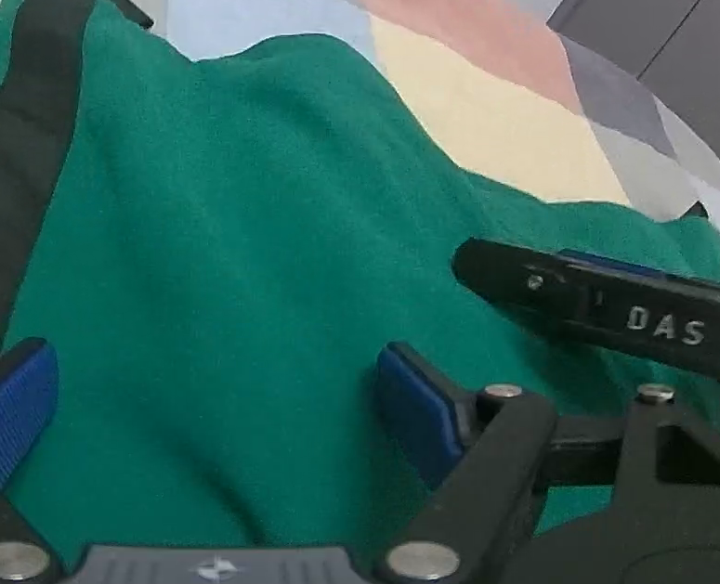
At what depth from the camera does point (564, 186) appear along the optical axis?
0.522 metres

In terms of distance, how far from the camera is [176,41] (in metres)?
0.374

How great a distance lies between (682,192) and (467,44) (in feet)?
0.904

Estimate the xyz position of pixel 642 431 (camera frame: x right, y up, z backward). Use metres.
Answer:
(0.042, -0.021, -0.096)

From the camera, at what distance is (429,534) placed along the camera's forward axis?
7.2cm

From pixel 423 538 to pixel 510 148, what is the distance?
477 mm

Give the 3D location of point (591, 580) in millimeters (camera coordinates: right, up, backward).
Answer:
(24, -29, -62)

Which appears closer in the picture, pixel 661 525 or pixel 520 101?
pixel 661 525

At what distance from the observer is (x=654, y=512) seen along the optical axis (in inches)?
2.83

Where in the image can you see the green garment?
(222, 214)

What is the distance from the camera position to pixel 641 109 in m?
0.724

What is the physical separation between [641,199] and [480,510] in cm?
56.4

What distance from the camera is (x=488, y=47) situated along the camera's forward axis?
588 millimetres

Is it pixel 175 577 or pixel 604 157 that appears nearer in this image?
pixel 175 577

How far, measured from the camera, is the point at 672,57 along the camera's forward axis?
1473 mm

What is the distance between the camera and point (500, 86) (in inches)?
22.10

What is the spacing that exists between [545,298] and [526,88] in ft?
1.401
